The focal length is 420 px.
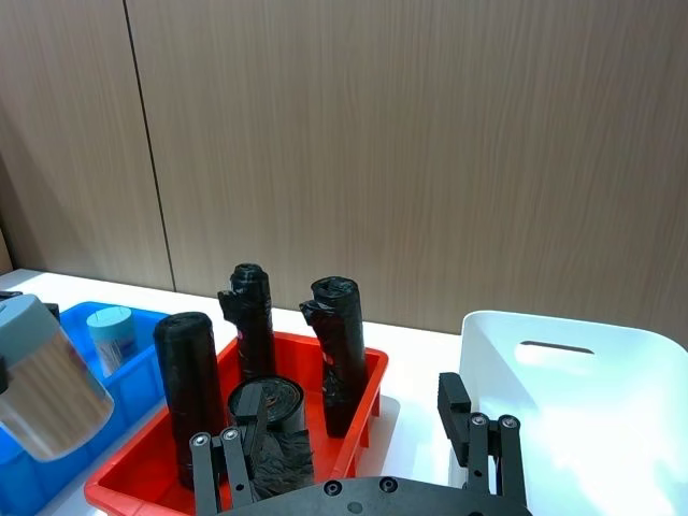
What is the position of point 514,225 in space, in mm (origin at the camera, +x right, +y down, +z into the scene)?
(218, -42, 535)

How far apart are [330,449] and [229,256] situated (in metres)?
0.379

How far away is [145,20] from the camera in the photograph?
1.934 feet

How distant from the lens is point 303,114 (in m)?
0.572

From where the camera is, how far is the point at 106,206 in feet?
2.394

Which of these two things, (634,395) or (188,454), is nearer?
(188,454)

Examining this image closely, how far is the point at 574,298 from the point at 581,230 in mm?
92

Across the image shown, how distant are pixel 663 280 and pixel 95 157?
841 millimetres

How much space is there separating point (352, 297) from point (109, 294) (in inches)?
22.13

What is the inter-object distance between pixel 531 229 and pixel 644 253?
0.420ft

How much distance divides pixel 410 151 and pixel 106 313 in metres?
0.425

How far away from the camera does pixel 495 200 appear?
53.1 centimetres

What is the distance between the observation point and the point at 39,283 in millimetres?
785

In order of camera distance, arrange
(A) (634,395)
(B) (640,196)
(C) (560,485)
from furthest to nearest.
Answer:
(B) (640,196) → (A) (634,395) → (C) (560,485)

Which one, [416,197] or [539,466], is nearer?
[539,466]

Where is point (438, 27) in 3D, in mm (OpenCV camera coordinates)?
(111, -266, 484)

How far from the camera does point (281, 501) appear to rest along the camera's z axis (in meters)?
0.103

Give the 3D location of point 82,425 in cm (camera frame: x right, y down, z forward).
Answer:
(-14.4, 9.2, 23.2)

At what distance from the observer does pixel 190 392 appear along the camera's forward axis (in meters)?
0.337

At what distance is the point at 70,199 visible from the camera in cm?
74.6

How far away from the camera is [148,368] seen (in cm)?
46.3

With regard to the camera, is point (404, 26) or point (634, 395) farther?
point (404, 26)

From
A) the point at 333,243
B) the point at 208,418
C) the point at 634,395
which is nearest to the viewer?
the point at 208,418
